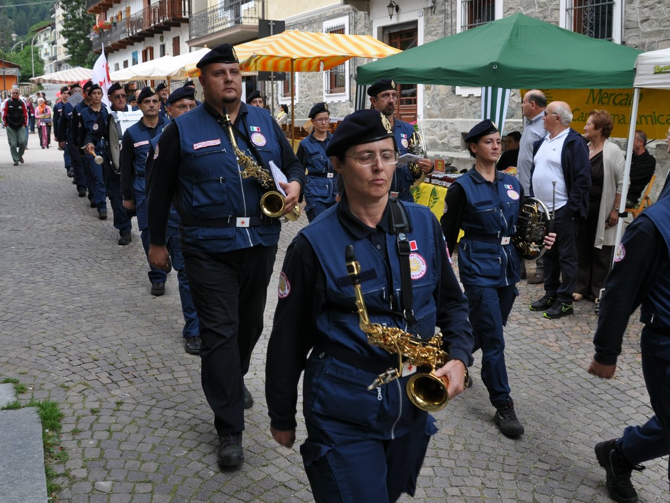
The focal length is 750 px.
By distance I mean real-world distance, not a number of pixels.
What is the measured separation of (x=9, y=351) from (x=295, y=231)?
648 centimetres

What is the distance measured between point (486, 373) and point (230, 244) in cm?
195

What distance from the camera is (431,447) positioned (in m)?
4.71

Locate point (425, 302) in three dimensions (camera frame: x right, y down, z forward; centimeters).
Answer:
(35, 19, 287)

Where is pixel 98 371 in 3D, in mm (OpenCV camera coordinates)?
(-1750, 888, 5585)

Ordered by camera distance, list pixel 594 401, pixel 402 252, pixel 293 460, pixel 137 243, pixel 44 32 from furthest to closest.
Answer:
pixel 44 32
pixel 137 243
pixel 594 401
pixel 293 460
pixel 402 252

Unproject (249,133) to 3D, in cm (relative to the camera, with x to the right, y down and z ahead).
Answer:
(-52, -73, 464)

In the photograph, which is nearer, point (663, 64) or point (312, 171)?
point (663, 64)

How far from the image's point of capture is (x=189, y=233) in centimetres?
442

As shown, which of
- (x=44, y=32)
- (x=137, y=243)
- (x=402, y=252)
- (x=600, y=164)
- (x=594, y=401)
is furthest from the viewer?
(x=44, y=32)

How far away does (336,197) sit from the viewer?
8752 millimetres

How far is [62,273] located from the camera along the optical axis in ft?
28.5

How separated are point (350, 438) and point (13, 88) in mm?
19828

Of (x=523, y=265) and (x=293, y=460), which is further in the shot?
(x=523, y=265)

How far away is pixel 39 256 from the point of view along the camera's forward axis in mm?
9474

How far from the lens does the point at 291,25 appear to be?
84.8 feet

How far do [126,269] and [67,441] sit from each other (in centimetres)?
496

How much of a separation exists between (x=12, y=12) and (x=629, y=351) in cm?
1362

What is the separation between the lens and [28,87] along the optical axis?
77755 mm

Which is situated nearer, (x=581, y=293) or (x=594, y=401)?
(x=594, y=401)

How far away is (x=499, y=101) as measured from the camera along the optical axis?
11164 millimetres

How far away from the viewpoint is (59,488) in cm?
386

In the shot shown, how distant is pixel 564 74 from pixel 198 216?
596 cm
